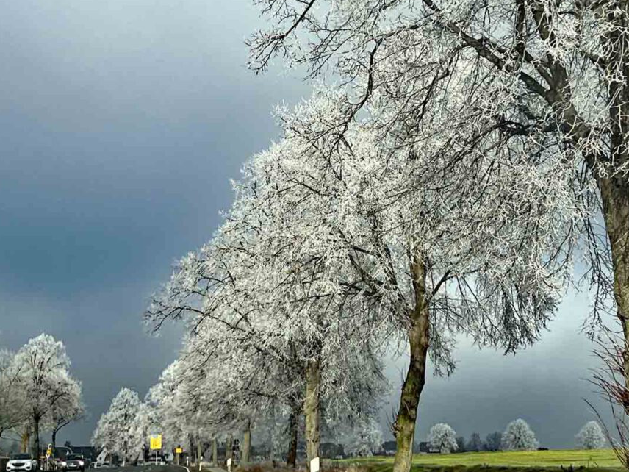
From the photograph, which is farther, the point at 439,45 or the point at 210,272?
the point at 210,272

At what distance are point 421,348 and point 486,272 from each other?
16.5ft

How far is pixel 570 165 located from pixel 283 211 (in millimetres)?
9620

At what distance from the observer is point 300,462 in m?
43.7

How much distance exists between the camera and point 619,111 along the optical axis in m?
7.85

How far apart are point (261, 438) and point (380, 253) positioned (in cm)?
3950

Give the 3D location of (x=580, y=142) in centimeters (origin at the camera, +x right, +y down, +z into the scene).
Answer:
(288, -102, 805)

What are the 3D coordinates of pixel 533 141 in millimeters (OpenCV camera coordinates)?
(2747, -1184, 9263)

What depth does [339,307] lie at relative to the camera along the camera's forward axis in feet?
51.6

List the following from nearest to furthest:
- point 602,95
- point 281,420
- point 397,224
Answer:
point 602,95 < point 397,224 < point 281,420

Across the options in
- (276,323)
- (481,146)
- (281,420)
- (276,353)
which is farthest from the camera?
(281,420)

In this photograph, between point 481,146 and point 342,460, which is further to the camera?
point 342,460

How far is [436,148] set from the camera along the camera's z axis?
36.3 ft

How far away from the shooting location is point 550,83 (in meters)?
9.35

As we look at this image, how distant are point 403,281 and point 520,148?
19.7 ft

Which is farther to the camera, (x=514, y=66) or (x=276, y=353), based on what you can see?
(x=276, y=353)

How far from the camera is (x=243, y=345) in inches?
947

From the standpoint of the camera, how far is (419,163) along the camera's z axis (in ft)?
35.4

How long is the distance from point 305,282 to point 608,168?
8.10 meters

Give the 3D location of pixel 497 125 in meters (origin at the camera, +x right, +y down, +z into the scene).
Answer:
(2.46, -1.49, 9.91)

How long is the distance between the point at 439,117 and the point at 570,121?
2.74 m

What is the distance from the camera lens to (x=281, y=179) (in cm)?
1965

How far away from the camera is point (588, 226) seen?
9757 millimetres
